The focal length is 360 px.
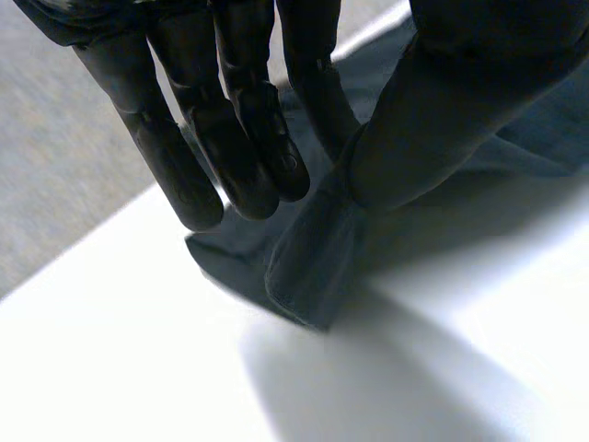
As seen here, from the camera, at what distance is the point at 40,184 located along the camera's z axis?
1.941 feet

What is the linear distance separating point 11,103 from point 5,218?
0.601 feet

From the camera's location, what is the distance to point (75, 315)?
0.499 metres

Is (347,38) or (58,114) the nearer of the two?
(58,114)

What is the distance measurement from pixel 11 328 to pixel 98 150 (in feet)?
1.010

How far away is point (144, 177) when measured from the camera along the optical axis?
2.179ft

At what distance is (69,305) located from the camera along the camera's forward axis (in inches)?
20.46

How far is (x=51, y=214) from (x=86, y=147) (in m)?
0.128

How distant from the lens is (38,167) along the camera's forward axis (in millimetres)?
584

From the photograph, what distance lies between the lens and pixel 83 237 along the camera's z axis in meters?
0.642

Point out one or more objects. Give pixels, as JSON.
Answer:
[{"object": "shorts", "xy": [317, 259]}]

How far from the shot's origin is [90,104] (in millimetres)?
593

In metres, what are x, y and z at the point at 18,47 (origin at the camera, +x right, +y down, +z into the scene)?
(-0.411, -0.263, 0.533)

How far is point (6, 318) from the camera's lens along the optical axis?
22.21 inches

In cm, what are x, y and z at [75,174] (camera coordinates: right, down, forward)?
(-37.5, -8.5, 61.1)

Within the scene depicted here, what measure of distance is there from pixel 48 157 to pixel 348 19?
0.637 metres

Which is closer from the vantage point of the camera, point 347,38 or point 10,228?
point 10,228
